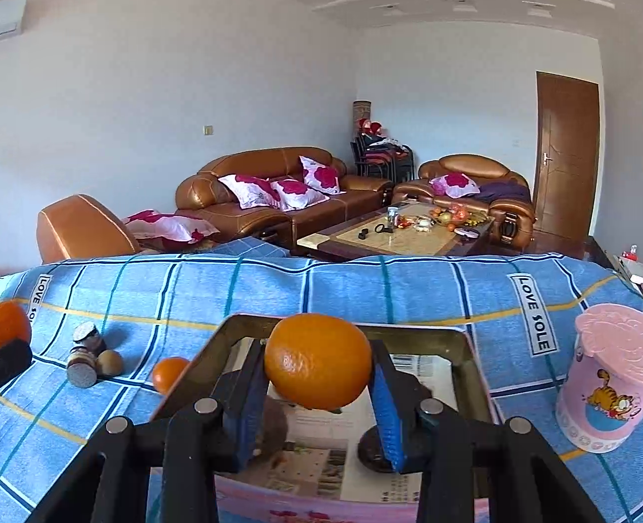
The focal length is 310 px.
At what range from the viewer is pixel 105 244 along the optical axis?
89.7 cm

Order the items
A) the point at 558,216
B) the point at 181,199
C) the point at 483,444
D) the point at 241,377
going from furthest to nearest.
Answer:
the point at 558,216 → the point at 181,199 → the point at 241,377 → the point at 483,444

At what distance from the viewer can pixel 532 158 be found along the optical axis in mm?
3043

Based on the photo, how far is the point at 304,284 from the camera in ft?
0.999

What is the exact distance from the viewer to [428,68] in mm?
3394

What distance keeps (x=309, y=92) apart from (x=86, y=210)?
3.112 meters

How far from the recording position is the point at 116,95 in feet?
5.521

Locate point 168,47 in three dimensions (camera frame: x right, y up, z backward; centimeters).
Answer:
(-127.6, 182.2, -186.5)

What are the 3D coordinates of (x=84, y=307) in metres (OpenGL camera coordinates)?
(-0.295, -0.056, -0.293)

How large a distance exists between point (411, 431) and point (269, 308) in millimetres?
230

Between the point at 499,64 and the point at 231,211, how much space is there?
147.90 inches

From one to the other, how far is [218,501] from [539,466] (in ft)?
0.519

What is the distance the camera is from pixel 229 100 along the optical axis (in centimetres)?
252.8

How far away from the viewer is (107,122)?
66.73 inches

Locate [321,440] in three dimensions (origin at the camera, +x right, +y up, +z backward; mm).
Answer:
(1, -122, -184)

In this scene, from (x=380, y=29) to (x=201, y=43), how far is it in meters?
2.817

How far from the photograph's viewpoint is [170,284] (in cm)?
30.8

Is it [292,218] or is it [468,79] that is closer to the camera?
[292,218]

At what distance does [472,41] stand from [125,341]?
4.586m

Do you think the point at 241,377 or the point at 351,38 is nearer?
the point at 241,377

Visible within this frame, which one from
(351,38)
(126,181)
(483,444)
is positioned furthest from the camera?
(351,38)

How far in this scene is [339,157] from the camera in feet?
13.147
